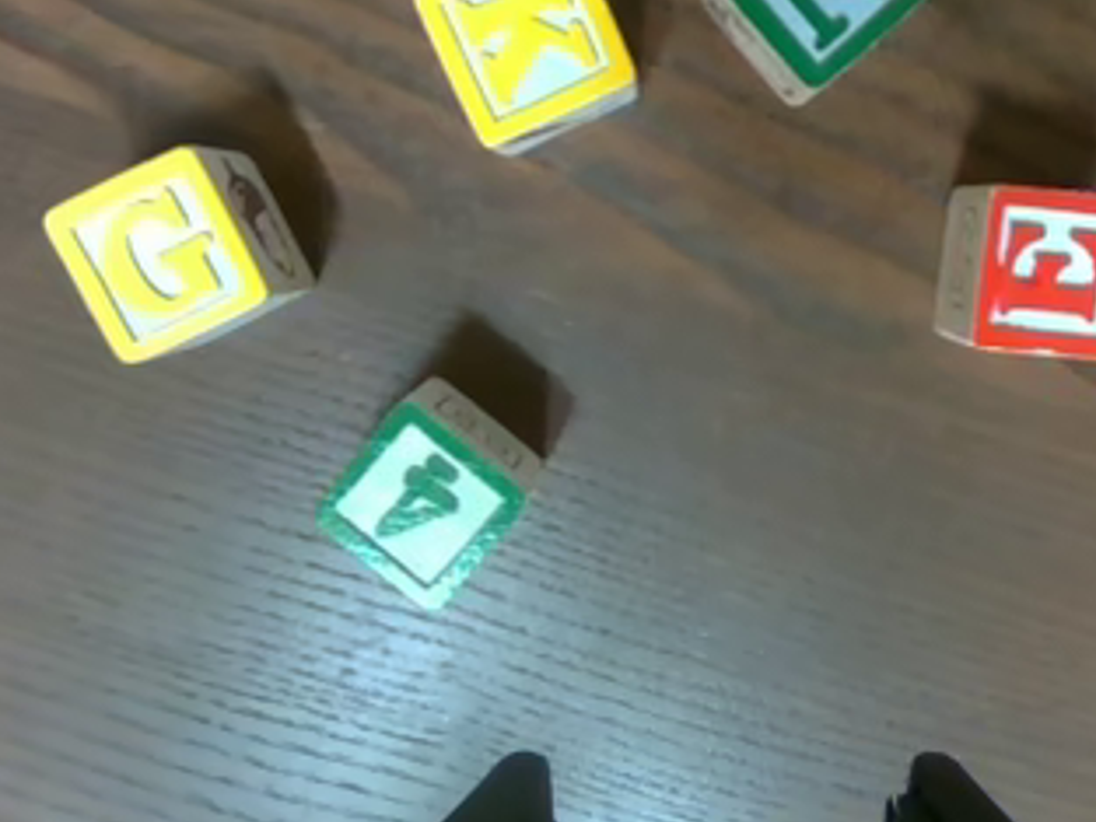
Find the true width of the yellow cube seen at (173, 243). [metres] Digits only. 0.04
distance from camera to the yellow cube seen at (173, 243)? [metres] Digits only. 0.20
